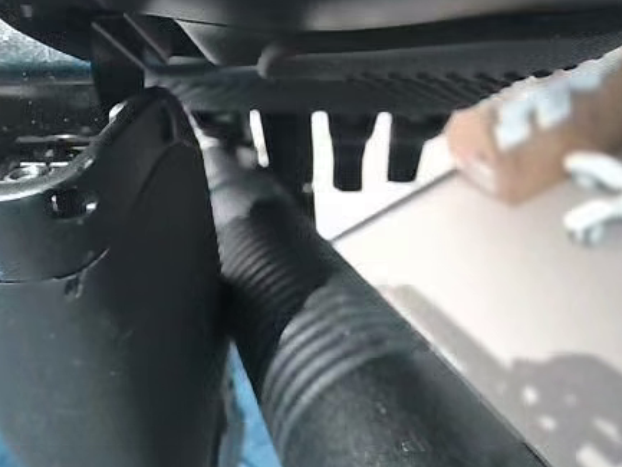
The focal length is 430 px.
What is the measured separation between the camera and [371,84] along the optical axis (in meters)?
0.082

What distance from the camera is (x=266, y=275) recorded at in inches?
2.96

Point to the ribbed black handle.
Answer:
(382, 413)

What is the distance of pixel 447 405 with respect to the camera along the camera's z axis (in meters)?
0.056

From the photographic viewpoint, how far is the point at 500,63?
0.215 ft

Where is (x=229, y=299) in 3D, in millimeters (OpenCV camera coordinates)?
(-15, 12, 76)

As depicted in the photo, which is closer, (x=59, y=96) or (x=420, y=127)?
(x=59, y=96)

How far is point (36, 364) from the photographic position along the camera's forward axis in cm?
5.6

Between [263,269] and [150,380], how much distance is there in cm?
2.6

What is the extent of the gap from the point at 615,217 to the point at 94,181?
3.805 feet

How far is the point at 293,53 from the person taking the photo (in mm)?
64

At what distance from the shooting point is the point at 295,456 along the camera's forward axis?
0.200 feet

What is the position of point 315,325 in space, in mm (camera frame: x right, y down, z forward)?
(1, 14, 67)

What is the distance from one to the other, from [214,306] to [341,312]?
2.1 centimetres

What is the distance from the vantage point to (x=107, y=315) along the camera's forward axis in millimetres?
54

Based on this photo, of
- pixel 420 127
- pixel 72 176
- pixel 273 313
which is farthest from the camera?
pixel 420 127

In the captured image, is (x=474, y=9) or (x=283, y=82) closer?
(x=474, y=9)

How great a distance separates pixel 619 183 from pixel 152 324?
1.211m
